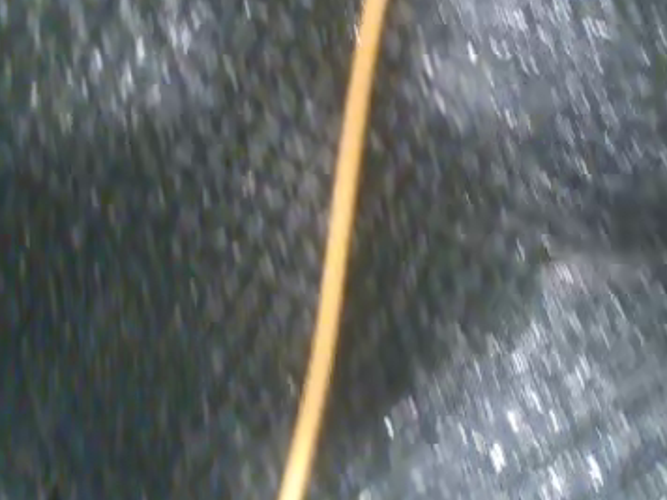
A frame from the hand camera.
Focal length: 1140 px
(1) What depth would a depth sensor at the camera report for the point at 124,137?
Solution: In camera coordinates, the point at 124,137 has a depth of 12.5 inches.
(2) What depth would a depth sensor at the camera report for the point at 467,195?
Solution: In camera coordinates, the point at 467,195 has a depth of 12.4 inches.
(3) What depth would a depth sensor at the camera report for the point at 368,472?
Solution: In camera coordinates, the point at 368,472 has a depth of 12.9 inches.
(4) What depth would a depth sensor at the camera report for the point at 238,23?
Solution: In camera coordinates, the point at 238,23 has a depth of 12.2 inches.
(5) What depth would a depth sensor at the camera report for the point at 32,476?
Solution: In camera coordinates, the point at 32,476 has a depth of 13.1 inches.
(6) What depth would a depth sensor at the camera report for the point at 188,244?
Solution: In camera coordinates, the point at 188,244 has a depth of 12.6 inches.
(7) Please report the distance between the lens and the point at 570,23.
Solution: From the lens, the point at 570,23 is about 12.1 inches away.
